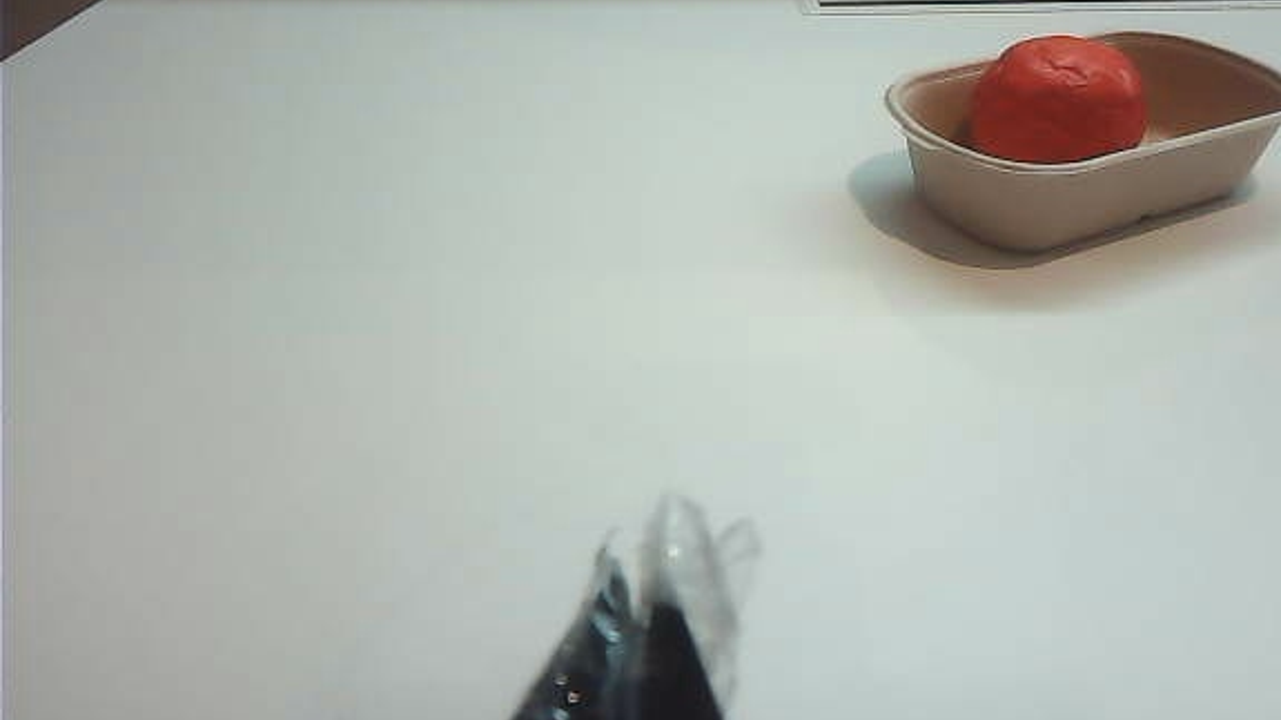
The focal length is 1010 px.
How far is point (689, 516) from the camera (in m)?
0.305
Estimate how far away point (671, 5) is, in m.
0.724
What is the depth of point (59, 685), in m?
0.257
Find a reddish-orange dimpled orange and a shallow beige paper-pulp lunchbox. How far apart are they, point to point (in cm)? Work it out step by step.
Reddish-orange dimpled orange: pixel (1059, 101), depth ≈ 42.5 cm
Shallow beige paper-pulp lunchbox: pixel (1115, 190), depth ≈ 41.6 cm
Offset in the image plane ≈ 4.3 cm
Depth offset = 42.5 − 41.6 = 0.9 cm
Distance = √(offset in the image plane² + depth offset²) = √(4.3² + 0.9²) = 4.4 cm
